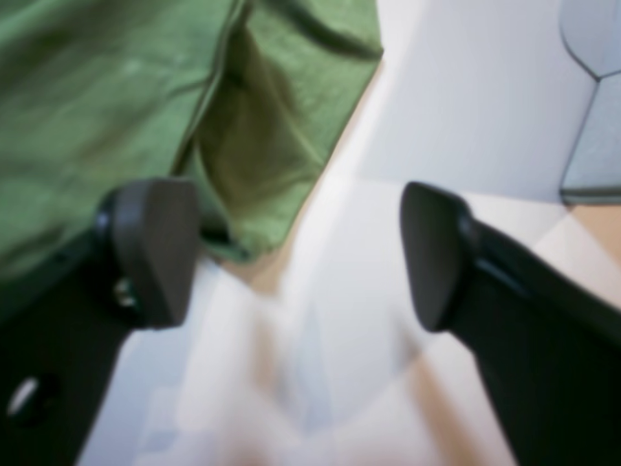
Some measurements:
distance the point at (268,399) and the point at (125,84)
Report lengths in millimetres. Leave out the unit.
183

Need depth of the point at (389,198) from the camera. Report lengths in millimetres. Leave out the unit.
235

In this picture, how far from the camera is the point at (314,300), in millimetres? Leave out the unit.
217

